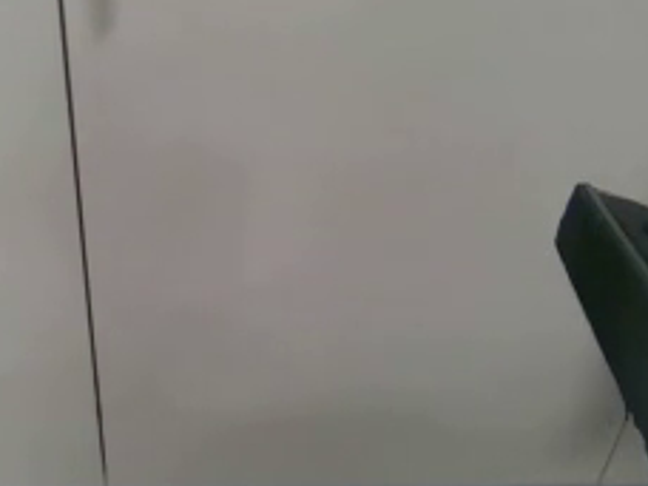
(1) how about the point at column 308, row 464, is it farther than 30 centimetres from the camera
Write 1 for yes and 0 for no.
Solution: 1
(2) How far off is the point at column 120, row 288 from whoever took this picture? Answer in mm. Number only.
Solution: 612
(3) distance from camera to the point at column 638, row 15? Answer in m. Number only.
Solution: 0.552
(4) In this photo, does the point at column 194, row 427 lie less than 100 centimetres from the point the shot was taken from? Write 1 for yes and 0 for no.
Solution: 1
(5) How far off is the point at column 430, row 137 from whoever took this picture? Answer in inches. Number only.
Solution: 22.8
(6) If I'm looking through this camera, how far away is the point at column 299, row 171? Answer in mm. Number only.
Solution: 579
